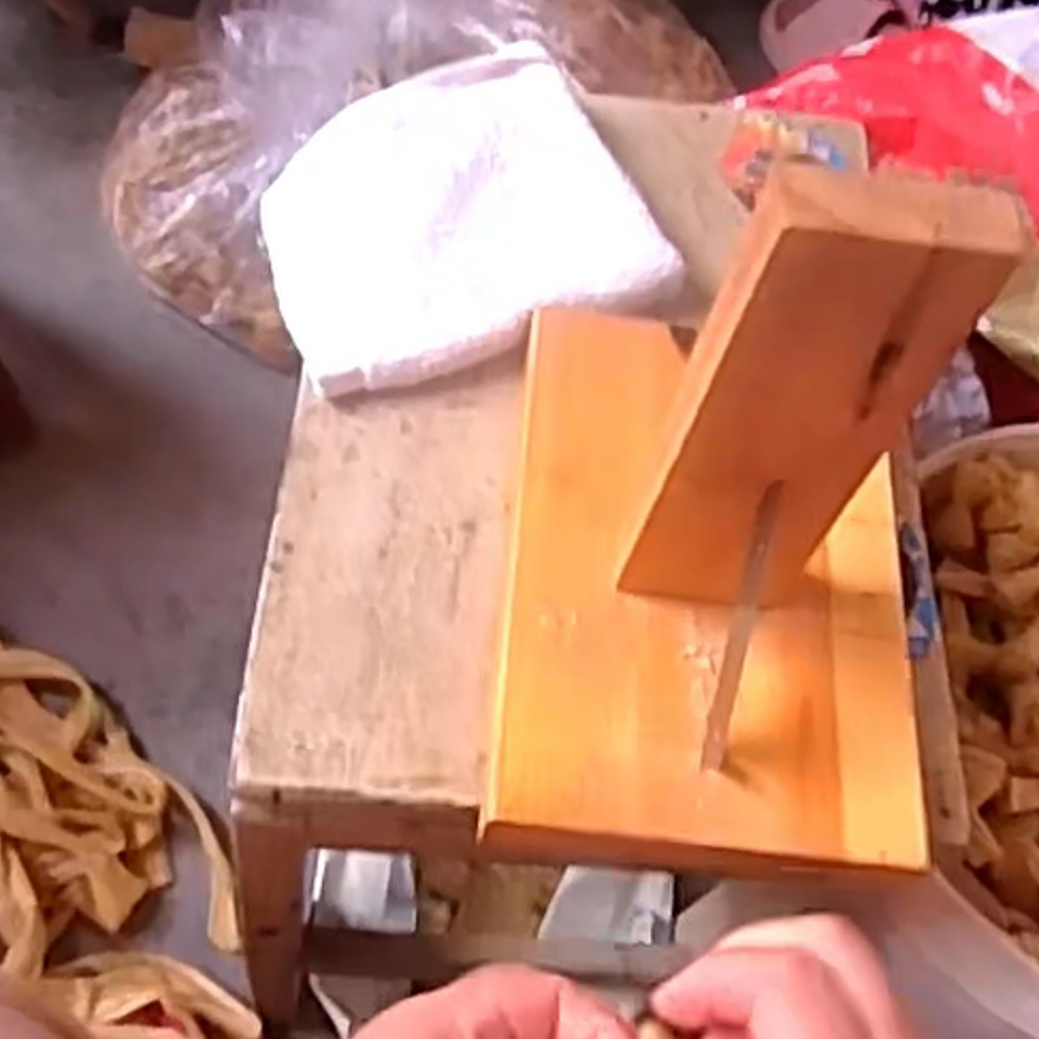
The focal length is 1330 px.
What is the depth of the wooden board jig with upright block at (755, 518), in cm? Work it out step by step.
Endpoints: (790, 162), (719, 870)
Physical size ≈ 21.0 cm
Size in pixels = √((790 - 719)² + (870 - 162)²) = 712 px
Distance from the camera = focal length · physical size / size in pixels = 1330 · 21.0 / 712 = 39.2 cm
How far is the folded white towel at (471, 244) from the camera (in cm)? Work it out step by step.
Endpoints: (275, 297), (631, 180)
Physical size ≈ 16.1 cm
Size in pixels = √((631 - 275)² + (297 - 180)²) = 375 px
Distance from the camera = focal length · physical size / size in pixels = 1330 · 16.1 / 375 = 57.1 cm
